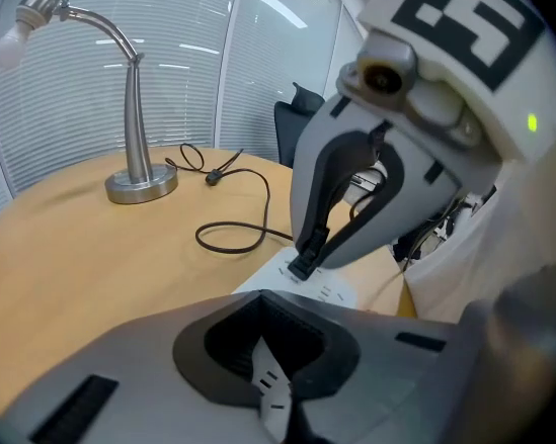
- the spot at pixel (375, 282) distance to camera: 18.3 centimetres
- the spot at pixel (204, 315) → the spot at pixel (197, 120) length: 87.1 centimetres
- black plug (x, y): (313, 247)
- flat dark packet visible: no
